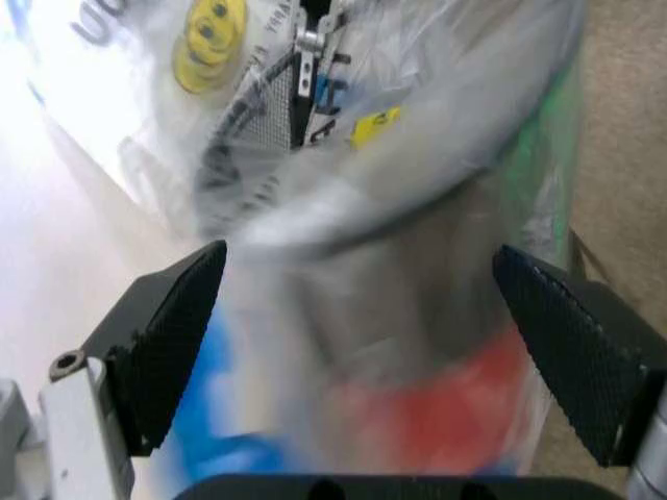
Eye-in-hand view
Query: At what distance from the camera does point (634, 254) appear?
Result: Its depth is about 0.345 metres.
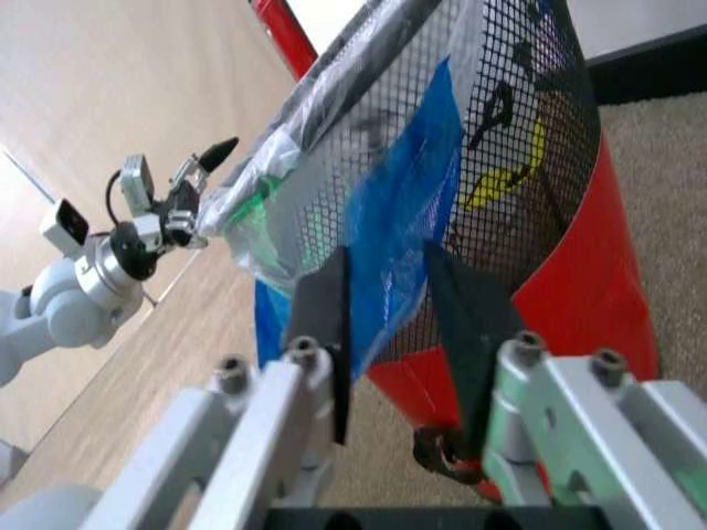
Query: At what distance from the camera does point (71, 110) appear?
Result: Its depth is about 1.442 metres.
